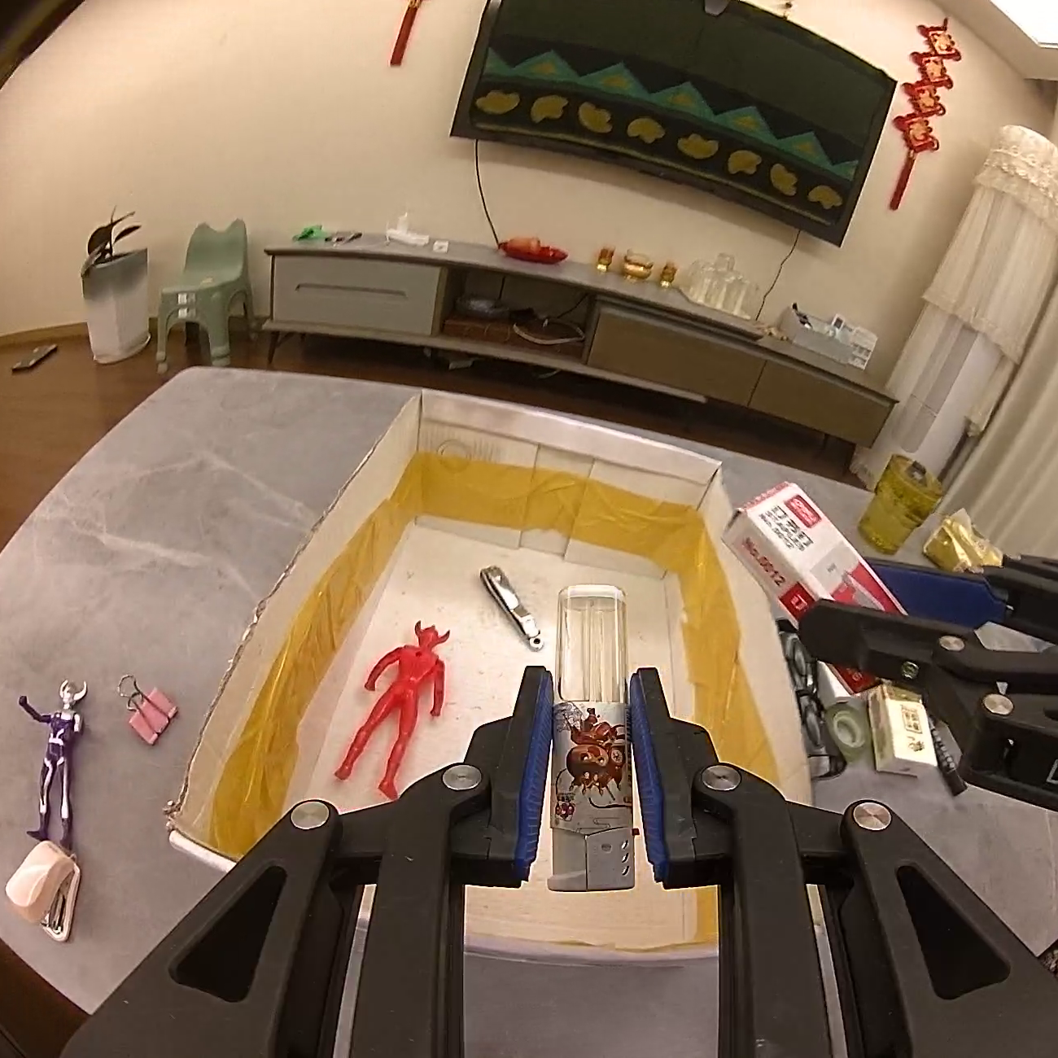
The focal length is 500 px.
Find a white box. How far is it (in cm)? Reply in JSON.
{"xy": [556, 455], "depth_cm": 35.2}
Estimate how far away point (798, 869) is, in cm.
5.5
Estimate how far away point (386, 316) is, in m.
1.393
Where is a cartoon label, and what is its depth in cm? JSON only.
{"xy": [591, 717], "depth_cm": 11.7}
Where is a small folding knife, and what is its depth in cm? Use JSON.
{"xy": [509, 607], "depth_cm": 35.0}
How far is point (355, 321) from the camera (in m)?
1.392
